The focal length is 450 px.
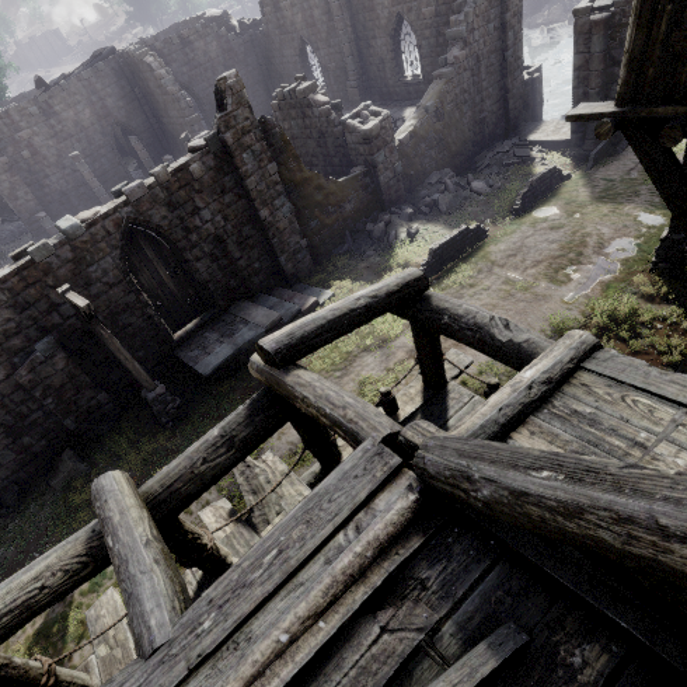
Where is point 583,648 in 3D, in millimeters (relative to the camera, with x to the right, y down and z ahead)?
(1371, 1744, 2462)

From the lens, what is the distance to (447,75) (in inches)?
791

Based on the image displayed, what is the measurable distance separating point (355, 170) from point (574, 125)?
10468 millimetres

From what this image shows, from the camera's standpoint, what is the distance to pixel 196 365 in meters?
14.1

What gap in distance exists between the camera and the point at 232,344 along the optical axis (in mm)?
14354

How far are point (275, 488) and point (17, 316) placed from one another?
31.4 ft

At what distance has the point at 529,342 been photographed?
5178mm

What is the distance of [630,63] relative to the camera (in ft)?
22.6

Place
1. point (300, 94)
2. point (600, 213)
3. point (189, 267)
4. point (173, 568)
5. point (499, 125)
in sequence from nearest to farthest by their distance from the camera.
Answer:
point (173, 568), point (189, 267), point (600, 213), point (300, 94), point (499, 125)

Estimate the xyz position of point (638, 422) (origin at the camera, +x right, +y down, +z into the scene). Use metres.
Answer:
(2.43, 0.66, 3.68)

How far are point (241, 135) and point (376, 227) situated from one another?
609 centimetres

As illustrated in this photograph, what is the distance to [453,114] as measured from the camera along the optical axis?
21064 millimetres

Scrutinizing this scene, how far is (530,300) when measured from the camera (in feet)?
42.3

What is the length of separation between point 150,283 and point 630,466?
1459 centimetres

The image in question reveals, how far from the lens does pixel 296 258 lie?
56.0 ft

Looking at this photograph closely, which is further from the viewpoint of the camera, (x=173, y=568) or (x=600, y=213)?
(x=600, y=213)

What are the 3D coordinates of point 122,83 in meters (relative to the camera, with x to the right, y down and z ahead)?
(-13.79, -16.10, 28.99)

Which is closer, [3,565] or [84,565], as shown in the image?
[84,565]

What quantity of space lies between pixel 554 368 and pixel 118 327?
13023mm

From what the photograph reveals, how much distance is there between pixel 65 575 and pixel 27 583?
0.34 m

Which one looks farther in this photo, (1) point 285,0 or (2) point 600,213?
(1) point 285,0

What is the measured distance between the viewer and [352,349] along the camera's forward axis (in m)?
13.3

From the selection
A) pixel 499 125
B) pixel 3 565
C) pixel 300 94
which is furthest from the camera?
pixel 499 125
